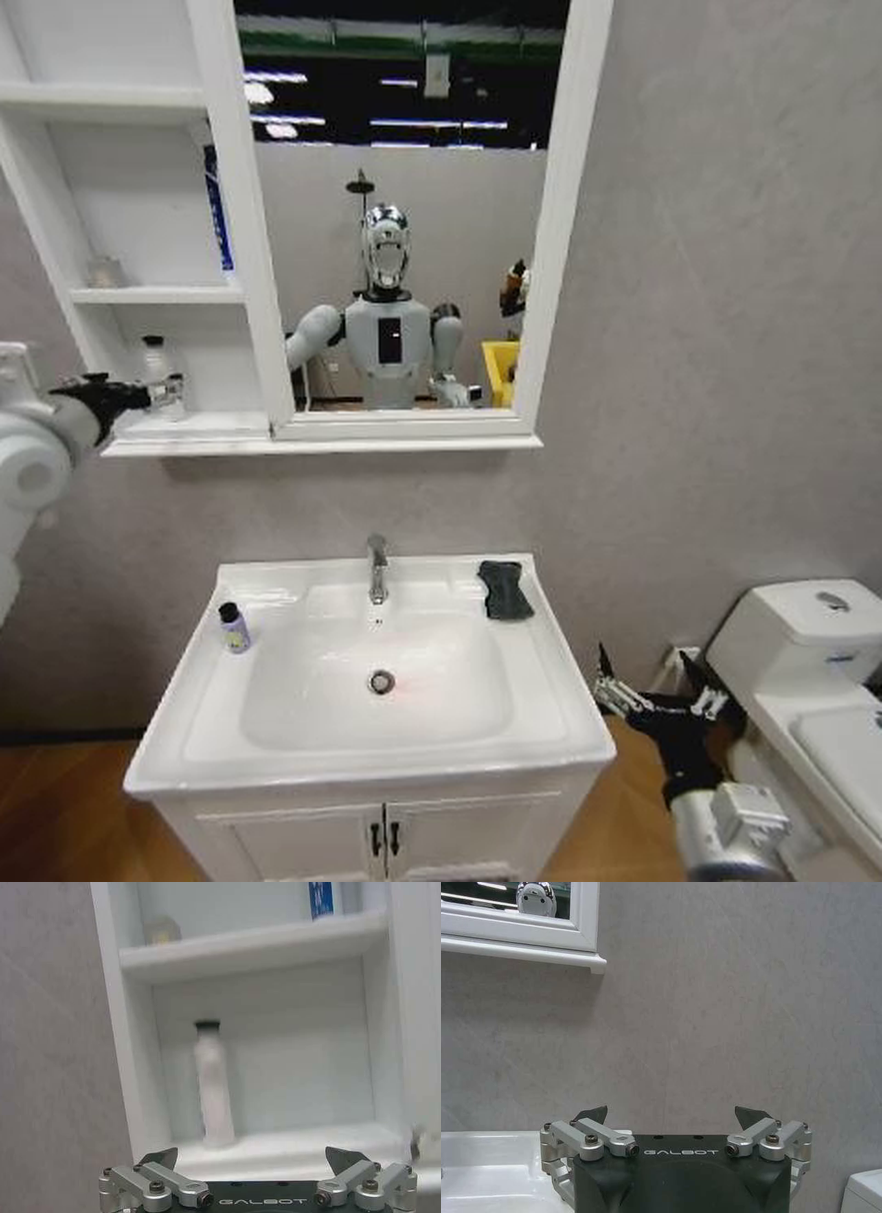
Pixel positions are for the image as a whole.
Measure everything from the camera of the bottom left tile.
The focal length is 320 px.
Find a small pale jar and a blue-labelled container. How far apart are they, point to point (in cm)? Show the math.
Small pale jar: pixel (160, 930), depth ≈ 34.8 cm
Blue-labelled container: pixel (323, 898), depth ≈ 35.4 cm
Gap across the image ≈ 18.5 cm
Depth gap = 35.4 - 34.8 = 0.6 cm
Straight-line distance = sqrt(gap across the image^2 + depth gap^2) = sqrt(18.5^2 + 0.6^2) = 18.5 cm
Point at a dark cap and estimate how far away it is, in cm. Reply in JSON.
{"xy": [208, 1025], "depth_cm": 36.0}
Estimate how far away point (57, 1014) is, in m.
0.434
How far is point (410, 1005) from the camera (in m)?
0.285
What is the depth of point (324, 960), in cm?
38.3
